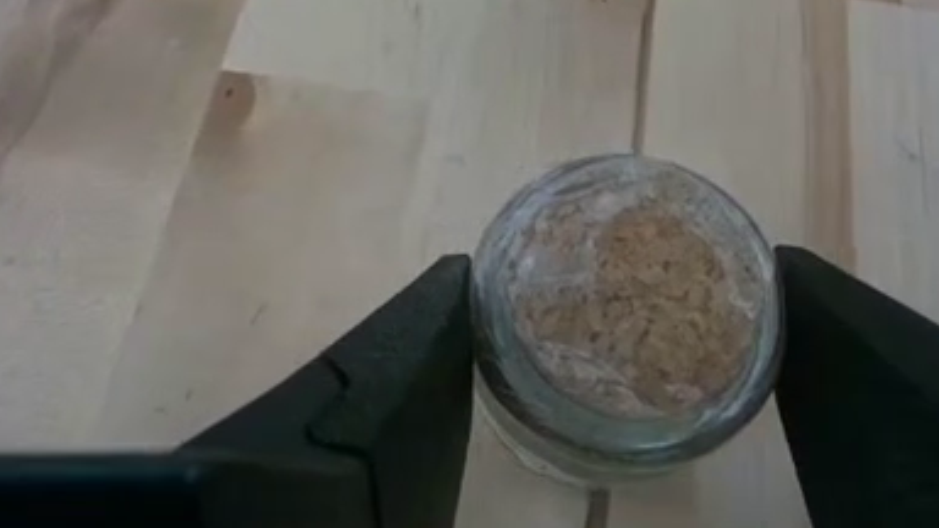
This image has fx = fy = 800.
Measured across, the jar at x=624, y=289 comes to 3.5 centimetres.
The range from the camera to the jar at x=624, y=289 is 8.7 centimetres.
